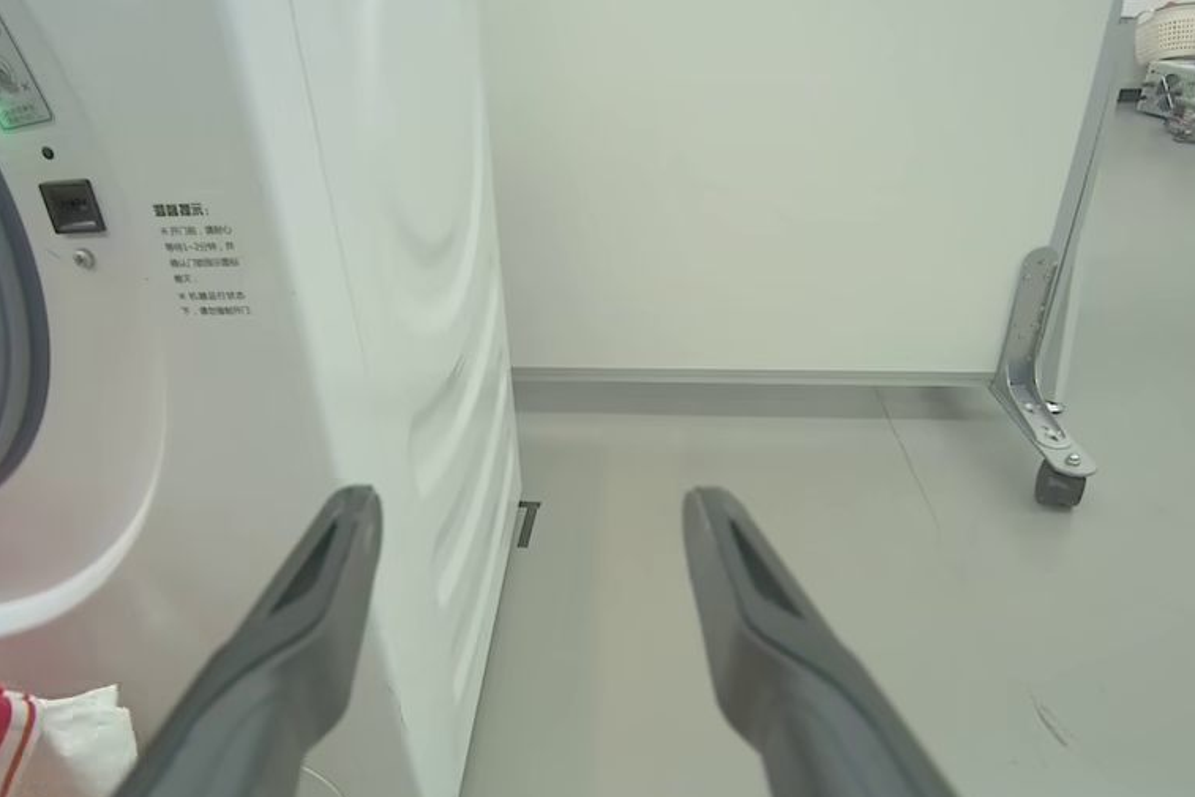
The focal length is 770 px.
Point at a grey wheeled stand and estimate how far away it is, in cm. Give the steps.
Pixel: (1066, 466)
Edge pixels: (1018, 280), (1056, 508)
Span in the image = √((1056 - 1018)² + (508 - 280)²) = 231 px
Real span ≈ 25.8 cm
Distance = focal length · real span / span in the image = 770 · 25.8 / 231 = 86.0 cm
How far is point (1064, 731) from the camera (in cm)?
59.9
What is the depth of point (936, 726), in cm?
61.4
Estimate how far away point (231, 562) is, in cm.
39.2
